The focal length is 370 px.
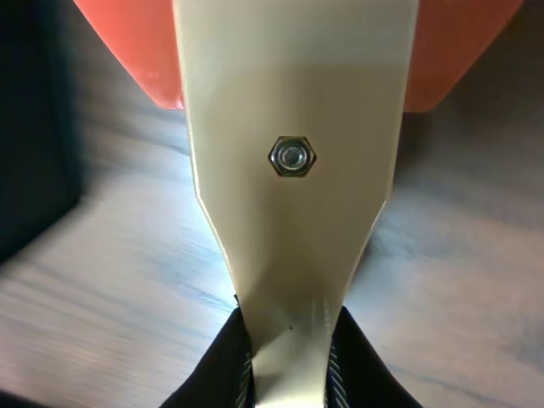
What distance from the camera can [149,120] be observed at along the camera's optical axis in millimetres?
121

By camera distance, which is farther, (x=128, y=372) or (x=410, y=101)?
(x=128, y=372)

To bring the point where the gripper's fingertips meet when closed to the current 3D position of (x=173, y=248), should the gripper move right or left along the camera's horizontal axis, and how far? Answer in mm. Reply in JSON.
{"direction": "left", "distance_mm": 42}

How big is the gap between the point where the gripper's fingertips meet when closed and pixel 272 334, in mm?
19

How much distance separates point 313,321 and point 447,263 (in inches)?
2.61

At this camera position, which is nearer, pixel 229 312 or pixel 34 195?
pixel 34 195

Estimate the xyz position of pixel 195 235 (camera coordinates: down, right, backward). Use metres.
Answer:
(0.012, -0.029, -0.141)

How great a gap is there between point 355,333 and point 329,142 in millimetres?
38

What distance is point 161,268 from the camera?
0.509 ft

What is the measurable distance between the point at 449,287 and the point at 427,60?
3.60 inches

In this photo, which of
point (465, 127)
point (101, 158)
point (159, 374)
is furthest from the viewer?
point (159, 374)

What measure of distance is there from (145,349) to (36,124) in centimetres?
12.6

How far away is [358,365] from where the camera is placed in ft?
0.211

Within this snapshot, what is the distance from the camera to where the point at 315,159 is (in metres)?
0.061

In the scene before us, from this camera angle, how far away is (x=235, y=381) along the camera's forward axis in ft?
0.205

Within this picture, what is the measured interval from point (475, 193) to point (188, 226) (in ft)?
0.320

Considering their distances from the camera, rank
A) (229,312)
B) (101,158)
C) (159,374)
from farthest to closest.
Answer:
(159,374) → (229,312) → (101,158)

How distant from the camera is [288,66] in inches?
2.18

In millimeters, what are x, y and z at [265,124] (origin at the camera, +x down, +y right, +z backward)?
(-13, -1, -59)

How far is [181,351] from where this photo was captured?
18.2 cm

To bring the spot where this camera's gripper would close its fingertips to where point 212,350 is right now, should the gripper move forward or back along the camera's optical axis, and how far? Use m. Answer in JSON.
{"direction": "back", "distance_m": 0.023}

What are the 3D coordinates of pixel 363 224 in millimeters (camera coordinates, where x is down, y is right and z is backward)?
(4, 17, -66)

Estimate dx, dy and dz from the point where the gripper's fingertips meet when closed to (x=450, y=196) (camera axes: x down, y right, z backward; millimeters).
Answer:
(-37, 50, -13)

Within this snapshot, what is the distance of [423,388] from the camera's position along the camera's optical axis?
152mm

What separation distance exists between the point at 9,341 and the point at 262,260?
0.742 ft

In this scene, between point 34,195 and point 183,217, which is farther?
point 183,217

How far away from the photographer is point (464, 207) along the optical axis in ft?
0.355
